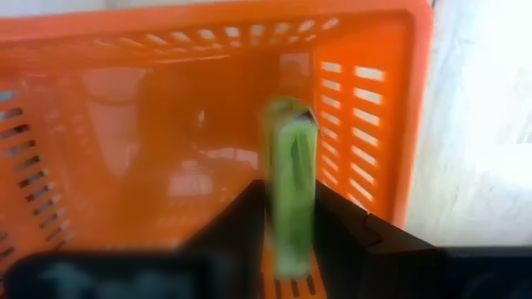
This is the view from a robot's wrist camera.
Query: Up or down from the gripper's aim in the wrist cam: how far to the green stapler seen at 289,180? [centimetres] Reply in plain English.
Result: Go 1.9 centimeters up.
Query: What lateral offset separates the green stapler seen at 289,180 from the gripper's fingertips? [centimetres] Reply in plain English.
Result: 0.3 centimeters to the left.
